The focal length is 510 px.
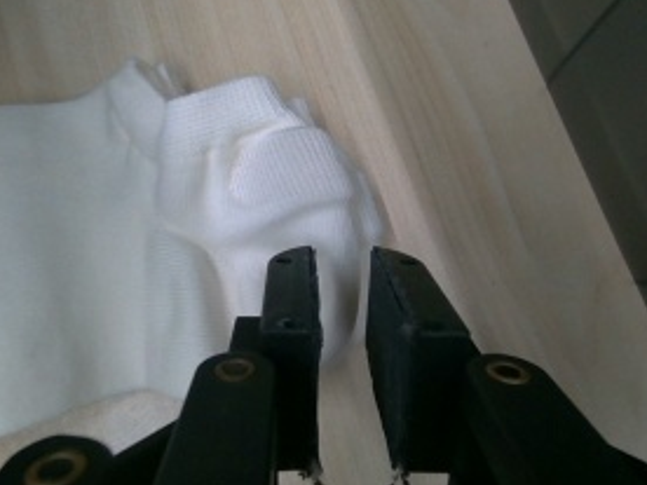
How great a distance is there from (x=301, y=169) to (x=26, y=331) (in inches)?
3.47

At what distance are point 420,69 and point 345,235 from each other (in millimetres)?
69

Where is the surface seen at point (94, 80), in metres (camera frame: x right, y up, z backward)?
(-0.068, 0.048, -0.147)

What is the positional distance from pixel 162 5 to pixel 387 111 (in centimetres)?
7.5

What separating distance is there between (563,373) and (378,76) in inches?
3.73

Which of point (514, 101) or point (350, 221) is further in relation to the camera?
point (514, 101)

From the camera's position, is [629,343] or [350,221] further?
[629,343]

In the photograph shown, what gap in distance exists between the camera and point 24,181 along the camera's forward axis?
0.142m

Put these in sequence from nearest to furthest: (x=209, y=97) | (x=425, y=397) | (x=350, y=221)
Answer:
1. (x=425, y=397)
2. (x=350, y=221)
3. (x=209, y=97)

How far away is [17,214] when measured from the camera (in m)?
0.140

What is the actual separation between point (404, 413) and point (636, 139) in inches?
3.45

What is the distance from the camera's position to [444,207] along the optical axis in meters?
0.142

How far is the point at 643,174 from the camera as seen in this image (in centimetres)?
11.9

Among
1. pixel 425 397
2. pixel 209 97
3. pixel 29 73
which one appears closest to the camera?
pixel 425 397

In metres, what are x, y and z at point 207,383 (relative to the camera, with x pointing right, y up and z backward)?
(-0.014, -0.017, -0.061)

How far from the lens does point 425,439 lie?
71 mm

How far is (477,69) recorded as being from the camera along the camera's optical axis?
0.148 metres

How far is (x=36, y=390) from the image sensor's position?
0.131 meters

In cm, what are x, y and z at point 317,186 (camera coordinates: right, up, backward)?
(-0.1, 1.1, -10.5)

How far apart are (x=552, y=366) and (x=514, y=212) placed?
0.137 ft

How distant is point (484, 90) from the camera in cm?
14.7

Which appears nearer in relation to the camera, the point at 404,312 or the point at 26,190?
the point at 404,312

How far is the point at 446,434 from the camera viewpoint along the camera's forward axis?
7.1cm
